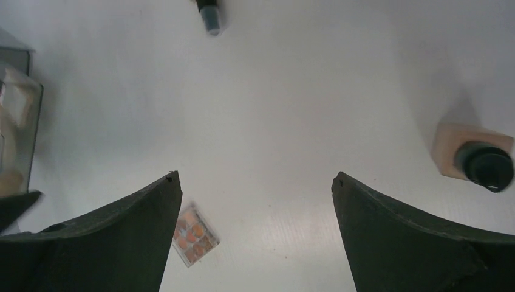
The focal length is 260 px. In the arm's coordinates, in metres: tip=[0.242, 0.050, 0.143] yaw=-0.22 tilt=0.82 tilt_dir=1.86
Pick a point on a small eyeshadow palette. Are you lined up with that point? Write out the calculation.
Small eyeshadow palette: pixel (195, 239)
Spot straight below the gripper: (320, 139)
Gap right in the picture ≈ -0.166 m
Gap up in the picture ≈ -0.156 m
Picture right, in the arm's axes = (cos(yaw), sin(yaw)) = (cos(-0.22), sin(-0.22)) = (0.976, -0.218)
Picture up, in the arm's axes = (-sin(yaw), cos(yaw)) = (0.218, 0.976)
Move = gap right × picture right + gap up × picture up = -0.166 × (0.976, -0.218) + (-0.156) × (0.218, 0.976) = (-0.196, -0.116) m
New position = tip + move = (0.242, 0.050) + (-0.196, -0.116) = (0.046, -0.066) m
Length of the move = √((-0.196)² + (-0.116)²) = 0.228 m
Lined up (within 0.02 m)? 0.228 ≥ 0.02, so no
